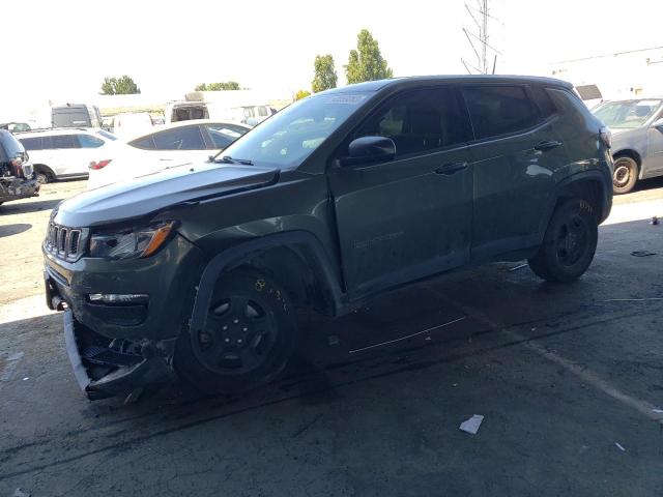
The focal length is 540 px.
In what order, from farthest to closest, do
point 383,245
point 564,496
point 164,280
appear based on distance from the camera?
point 383,245
point 164,280
point 564,496

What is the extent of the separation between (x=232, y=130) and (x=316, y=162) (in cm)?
655

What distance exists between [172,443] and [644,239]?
20.0ft

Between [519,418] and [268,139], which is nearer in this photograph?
[519,418]

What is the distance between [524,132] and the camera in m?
4.49

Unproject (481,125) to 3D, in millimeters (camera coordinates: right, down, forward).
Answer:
(1184, -971, 4285)

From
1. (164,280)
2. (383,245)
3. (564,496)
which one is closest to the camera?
(564,496)

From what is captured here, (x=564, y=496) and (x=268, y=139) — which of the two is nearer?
(x=564, y=496)

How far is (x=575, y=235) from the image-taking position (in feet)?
16.7

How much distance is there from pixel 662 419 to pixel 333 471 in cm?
185

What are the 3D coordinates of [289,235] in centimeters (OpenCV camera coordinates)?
(-26, -8, 329)

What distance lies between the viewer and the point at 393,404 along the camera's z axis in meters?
3.32

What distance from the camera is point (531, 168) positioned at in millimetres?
4461

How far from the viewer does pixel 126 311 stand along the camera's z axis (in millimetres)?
2975

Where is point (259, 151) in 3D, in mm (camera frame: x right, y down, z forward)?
(-554, -745, 4168)

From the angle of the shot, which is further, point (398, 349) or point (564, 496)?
point (398, 349)

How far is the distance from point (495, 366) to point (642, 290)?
2139 mm

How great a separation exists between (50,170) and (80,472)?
15.7 m

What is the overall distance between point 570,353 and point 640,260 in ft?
8.69

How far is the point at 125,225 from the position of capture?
2965 millimetres

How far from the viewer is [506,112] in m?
4.49

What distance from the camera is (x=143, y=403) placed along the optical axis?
139 inches

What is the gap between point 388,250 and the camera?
3.72 m
